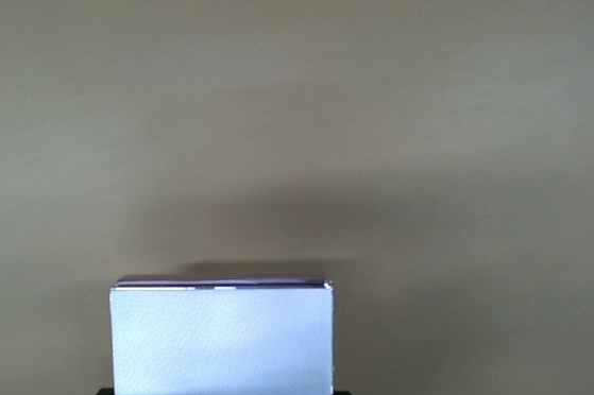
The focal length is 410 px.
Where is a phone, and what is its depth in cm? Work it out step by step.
Pixel: (222, 361)
Endpoints: (115, 392), (332, 392)
Apparent size = 332 − 115 = 217 px
Physical size ≈ 7.3 cm
Depth = focal length × physical size / apparent size = 410 × 7.3 / 217 = 13.8 cm
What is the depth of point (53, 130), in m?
0.174
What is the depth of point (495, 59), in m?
0.178
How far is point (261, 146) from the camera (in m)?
0.180
